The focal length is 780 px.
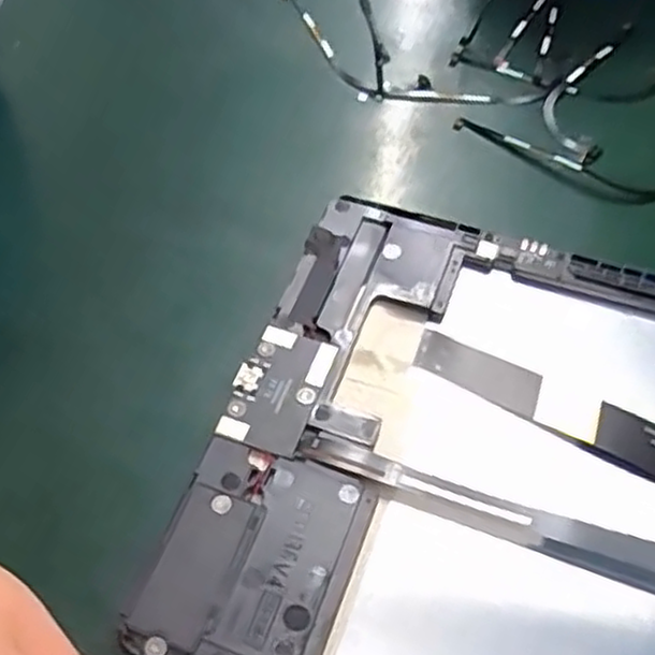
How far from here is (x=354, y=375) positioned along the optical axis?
20.9 cm

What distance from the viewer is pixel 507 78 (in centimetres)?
33.3

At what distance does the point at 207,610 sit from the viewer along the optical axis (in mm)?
165

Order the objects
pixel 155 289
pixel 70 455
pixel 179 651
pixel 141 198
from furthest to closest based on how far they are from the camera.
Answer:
pixel 141 198, pixel 155 289, pixel 70 455, pixel 179 651

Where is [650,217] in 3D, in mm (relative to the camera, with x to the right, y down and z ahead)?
(111, -37, 289)

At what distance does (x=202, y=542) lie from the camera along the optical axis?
17.5 centimetres

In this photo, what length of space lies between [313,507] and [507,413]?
58 millimetres

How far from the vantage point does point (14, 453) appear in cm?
21.6

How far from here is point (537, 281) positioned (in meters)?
0.23

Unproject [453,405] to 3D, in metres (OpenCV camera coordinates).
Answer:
(0.033, 0.021, 0.207)

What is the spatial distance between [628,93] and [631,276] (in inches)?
4.90

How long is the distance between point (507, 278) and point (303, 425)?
3.15 inches

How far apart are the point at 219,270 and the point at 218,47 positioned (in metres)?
0.14

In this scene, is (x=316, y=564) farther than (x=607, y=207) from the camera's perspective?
No

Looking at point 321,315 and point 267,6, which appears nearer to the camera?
point 321,315

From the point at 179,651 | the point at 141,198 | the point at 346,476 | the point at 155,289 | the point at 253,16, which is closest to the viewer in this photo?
the point at 179,651

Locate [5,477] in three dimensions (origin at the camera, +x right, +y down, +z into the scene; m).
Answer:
(-0.092, 0.043, 0.213)

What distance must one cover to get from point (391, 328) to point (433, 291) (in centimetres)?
1.8

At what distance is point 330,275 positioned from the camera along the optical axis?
22.7 centimetres

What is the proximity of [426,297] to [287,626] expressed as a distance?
0.335ft

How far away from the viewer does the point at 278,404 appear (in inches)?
7.88

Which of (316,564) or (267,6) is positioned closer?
(316,564)

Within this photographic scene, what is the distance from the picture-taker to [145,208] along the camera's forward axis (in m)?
0.28
